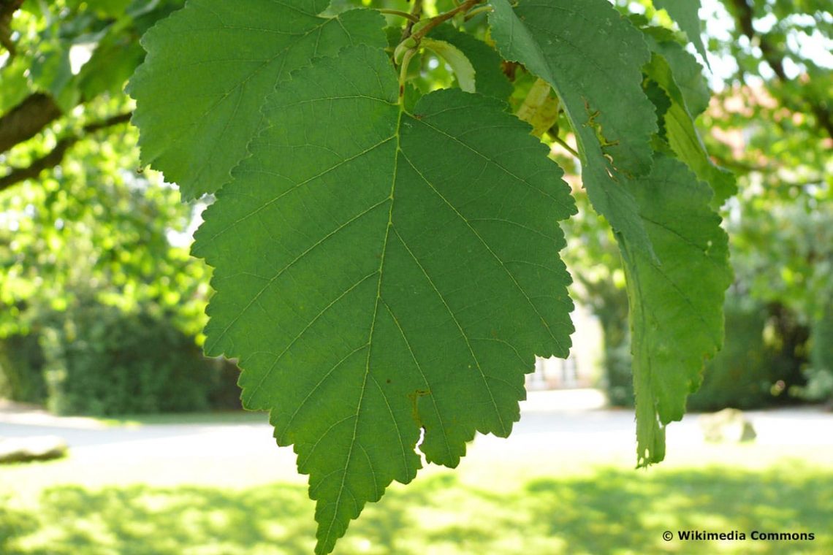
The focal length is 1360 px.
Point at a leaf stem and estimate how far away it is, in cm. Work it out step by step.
Position in the image: (404, 73)
Endpoints: (399, 105), (409, 48)
Span in pixels = √((409 - 399)² + (105 - 48)²) = 58 px
Actual span ≈ 1.9 cm
Depth = focal length × actual span / span in pixels = 1360 × 1.9 / 58 = 44.6 cm
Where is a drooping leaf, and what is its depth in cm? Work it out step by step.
Position in the image: (672, 297)
Endpoints: (657, 461), (682, 165)
Span in pixels = √((682 - 657)² + (461 - 165)²) = 297 px
Actual span ≈ 10.6 cm
Depth = focal length × actual span / span in pixels = 1360 × 10.6 / 297 = 48.5 cm
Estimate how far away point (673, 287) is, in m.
0.482
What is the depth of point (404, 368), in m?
0.405
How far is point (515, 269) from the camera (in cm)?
40.7
